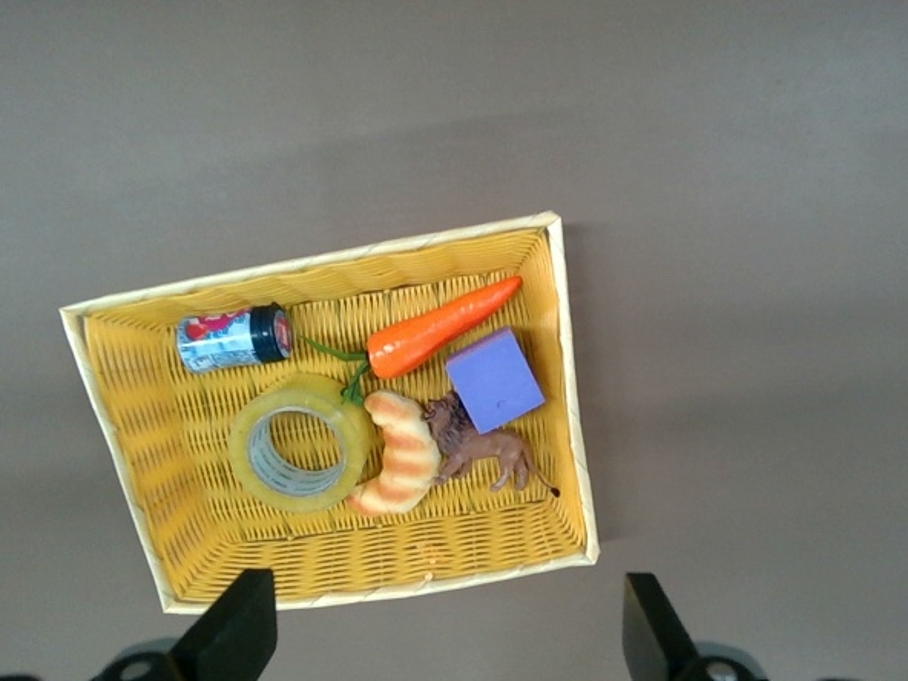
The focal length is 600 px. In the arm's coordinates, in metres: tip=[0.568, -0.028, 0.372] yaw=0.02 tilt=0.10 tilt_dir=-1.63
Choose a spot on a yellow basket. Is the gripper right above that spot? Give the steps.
Yellow basket: pixel (571, 384)
Going straight down, the gripper lands at: (479, 362)
Error right in the image ~ 0.072 m
Error up in the image ~ -0.016 m
Image right, in the arm's axes = (cos(yaw), sin(yaw)) = (cos(0.02), sin(0.02)) = (1.000, 0.020)
Image up, in the arm's axes = (-sin(yaw), cos(yaw)) = (-0.020, 1.000)
Move = error right * image right + error up * image up = 0.072 * (1.000, 0.020) + (-0.016) * (-0.020, 1.000) = (0.072, -0.015) m
Target = tip + move = (0.568, -0.028) + (0.072, -0.015) = (0.640, -0.043) m
Length of the move = sqrt(0.072**2 + (-0.015)**2) = 0.074 m
Lined up (within 0.02 m)? 0.074 >= 0.02, so no
